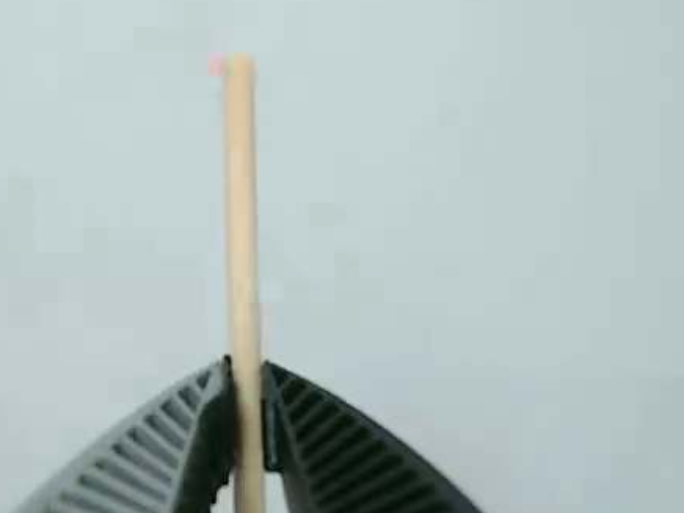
How far does the point at x=36, y=411 lie from the point of view of this shot? Answer: 0.50 meters
Measure how far the point at x=557, y=55 and the point at x=36, y=411 are from each other. Answer: 0.42 meters
What's the depth to the point at x=297, y=237? Answer: 0.44 meters
In this picture, how far from the camera is the point at x=675, y=13? Answer: 0.38 meters
Roughly how far is the point at x=532, y=372 from the point at x=297, y=237 in the actual scene? Answer: 0.17 meters
